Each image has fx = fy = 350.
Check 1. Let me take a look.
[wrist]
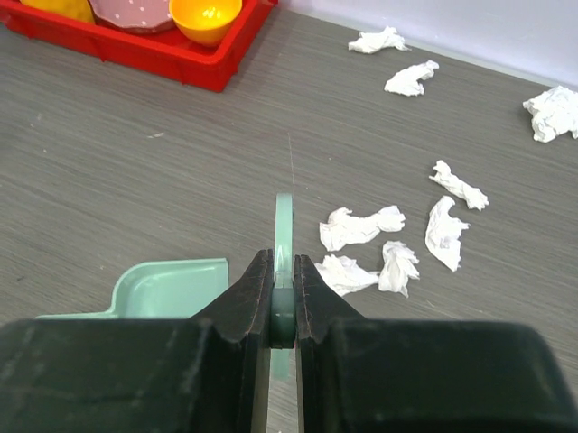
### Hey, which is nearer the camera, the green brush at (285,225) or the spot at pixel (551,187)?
green brush at (285,225)

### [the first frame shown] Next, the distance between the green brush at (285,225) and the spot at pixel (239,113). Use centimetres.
43.5

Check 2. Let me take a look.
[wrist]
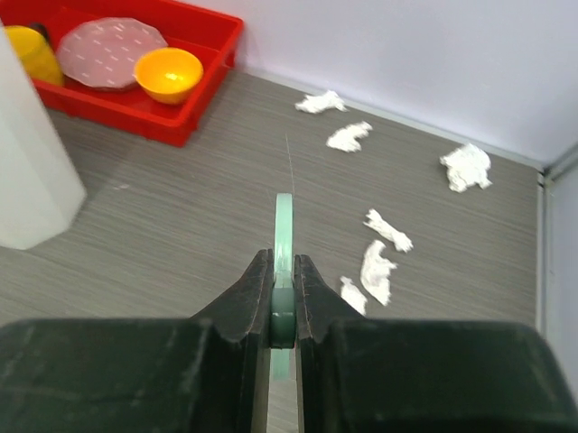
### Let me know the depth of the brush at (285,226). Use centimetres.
12.2

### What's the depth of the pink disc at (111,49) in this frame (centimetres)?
68.8

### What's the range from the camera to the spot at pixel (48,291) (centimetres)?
47.9

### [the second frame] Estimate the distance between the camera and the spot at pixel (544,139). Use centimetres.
64.5

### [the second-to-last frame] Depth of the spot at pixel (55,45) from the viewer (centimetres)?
58.8

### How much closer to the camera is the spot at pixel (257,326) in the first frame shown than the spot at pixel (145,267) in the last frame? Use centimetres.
43.3

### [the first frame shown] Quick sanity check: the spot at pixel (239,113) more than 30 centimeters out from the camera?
yes

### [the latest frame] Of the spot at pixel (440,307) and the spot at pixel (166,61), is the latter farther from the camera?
yes

